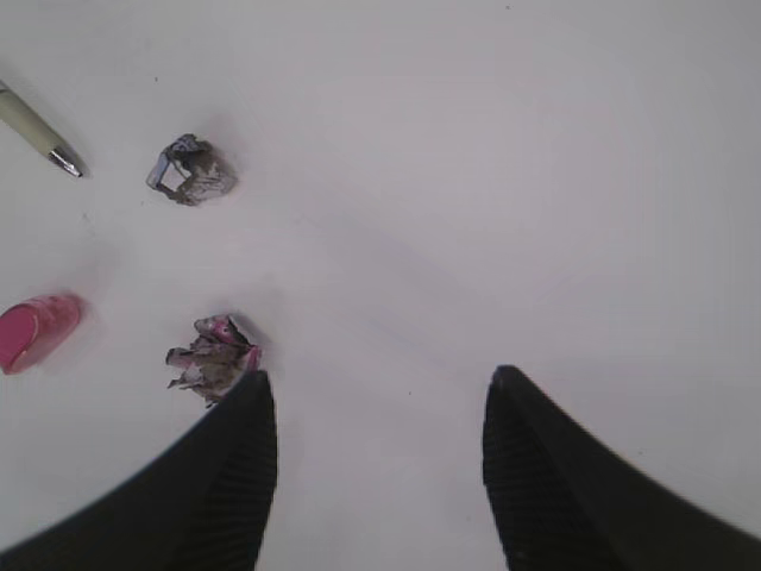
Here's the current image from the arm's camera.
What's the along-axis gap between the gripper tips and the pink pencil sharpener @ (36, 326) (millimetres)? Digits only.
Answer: 128
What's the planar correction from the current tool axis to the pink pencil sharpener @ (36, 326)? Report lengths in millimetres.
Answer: left by 147, down by 59
